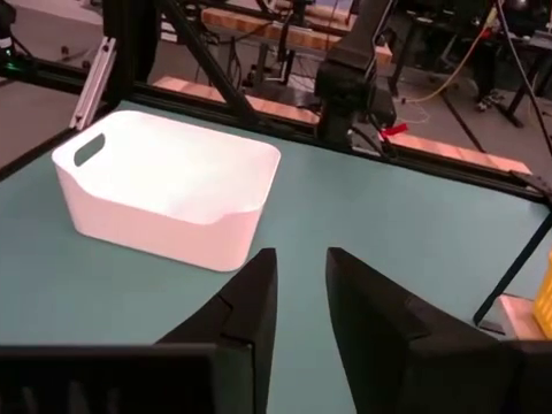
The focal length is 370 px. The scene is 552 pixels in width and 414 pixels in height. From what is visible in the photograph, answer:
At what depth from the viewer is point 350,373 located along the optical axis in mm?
86

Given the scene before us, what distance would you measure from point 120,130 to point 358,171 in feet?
1.14

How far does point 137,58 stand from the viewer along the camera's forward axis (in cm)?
65.2

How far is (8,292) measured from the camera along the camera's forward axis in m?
0.30

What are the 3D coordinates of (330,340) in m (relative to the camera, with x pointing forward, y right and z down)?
(0.322, 0.047, 0.115)

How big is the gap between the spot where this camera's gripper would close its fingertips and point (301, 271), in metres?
0.28

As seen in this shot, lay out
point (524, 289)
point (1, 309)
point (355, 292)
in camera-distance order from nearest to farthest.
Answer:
point (355, 292)
point (1, 309)
point (524, 289)

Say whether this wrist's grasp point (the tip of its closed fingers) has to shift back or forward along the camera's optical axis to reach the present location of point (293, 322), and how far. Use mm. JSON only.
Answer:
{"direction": "forward", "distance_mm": 222}

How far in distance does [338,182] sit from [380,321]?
0.49 metres

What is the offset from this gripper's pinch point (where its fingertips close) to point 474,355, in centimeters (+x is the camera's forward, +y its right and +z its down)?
(-6.6, 1.3, -0.1)

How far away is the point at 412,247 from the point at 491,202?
0.22 meters

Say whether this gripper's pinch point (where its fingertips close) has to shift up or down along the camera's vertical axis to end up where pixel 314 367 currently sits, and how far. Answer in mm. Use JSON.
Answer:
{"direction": "down", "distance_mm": 109}

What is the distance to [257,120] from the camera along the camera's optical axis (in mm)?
655

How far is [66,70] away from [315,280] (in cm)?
62.2

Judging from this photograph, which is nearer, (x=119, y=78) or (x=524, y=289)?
(x=524, y=289)

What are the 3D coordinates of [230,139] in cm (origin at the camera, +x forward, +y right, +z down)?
(42.3, -5.1, -7.5)

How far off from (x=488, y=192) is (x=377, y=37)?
30.8 cm

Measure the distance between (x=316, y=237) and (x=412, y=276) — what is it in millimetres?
113

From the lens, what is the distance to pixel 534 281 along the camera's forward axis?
1.445 feet

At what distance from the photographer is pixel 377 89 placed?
0.57m

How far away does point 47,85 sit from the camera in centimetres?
67.8

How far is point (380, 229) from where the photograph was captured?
472mm

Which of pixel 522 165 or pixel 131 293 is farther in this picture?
pixel 522 165

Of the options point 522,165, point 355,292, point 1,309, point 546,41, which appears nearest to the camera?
point 355,292

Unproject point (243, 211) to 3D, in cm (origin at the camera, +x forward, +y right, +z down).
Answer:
(31.9, -2.8, 0.3)

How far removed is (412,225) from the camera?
493 mm

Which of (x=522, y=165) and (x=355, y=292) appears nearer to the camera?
(x=355, y=292)
